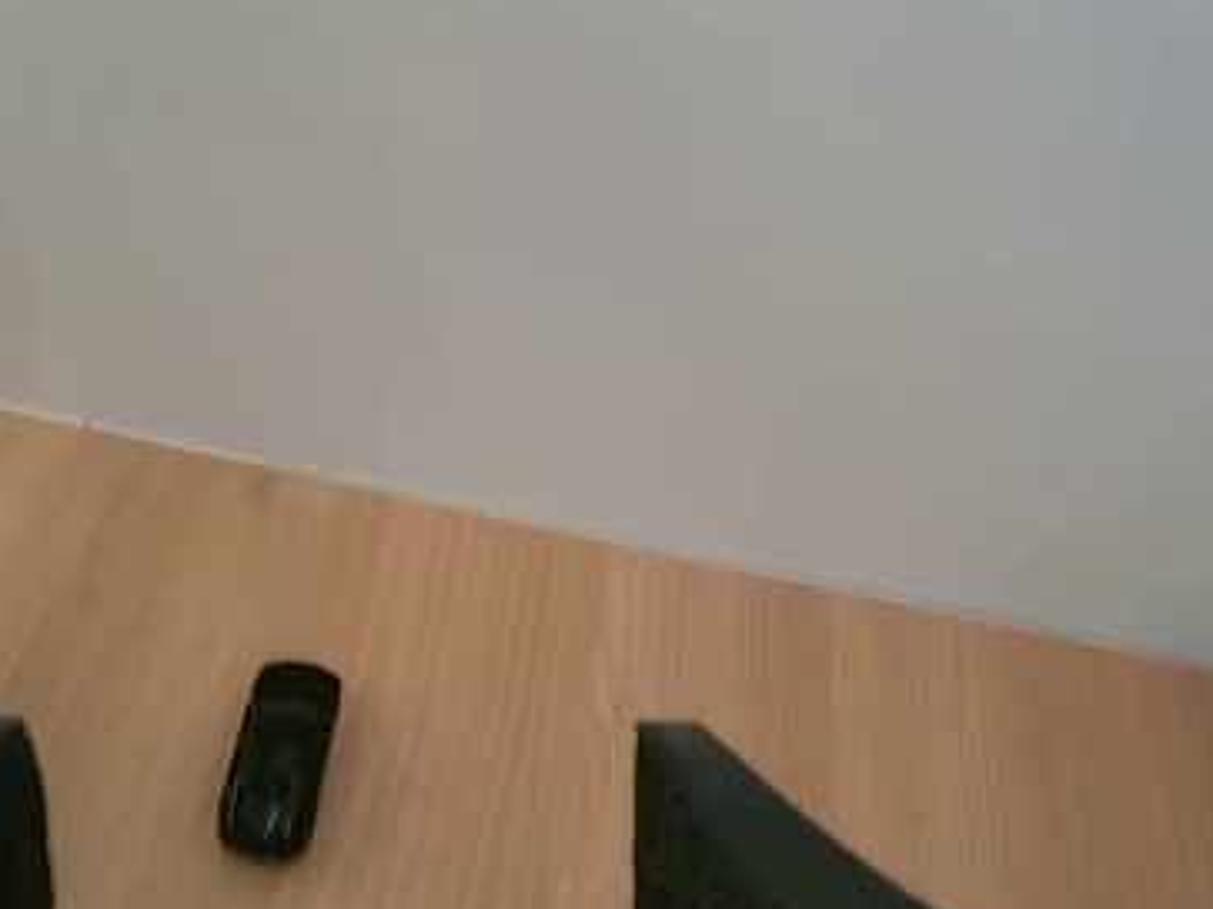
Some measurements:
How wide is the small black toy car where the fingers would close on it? 1.0 inches
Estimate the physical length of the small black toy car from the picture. 2.5 inches
